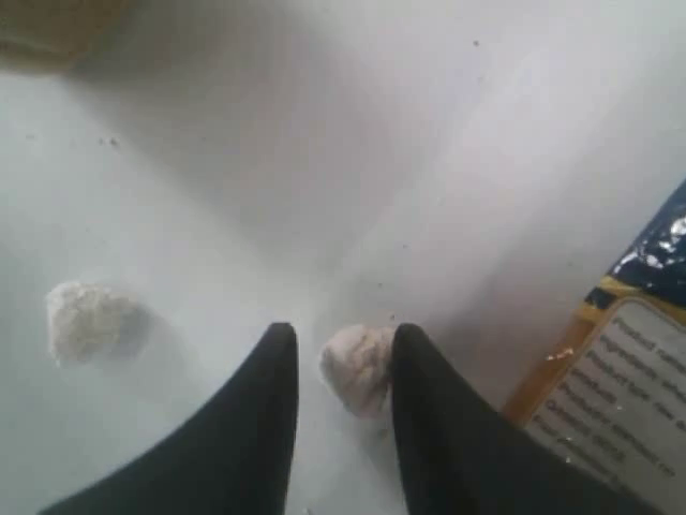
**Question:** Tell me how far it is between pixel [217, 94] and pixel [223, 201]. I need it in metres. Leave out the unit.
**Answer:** 0.025

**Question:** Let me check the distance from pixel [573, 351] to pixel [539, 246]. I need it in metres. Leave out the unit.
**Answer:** 0.025

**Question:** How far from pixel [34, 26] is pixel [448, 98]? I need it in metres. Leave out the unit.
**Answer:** 0.086

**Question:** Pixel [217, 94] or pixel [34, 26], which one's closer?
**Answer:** pixel [34, 26]

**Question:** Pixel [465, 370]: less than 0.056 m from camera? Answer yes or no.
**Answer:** no

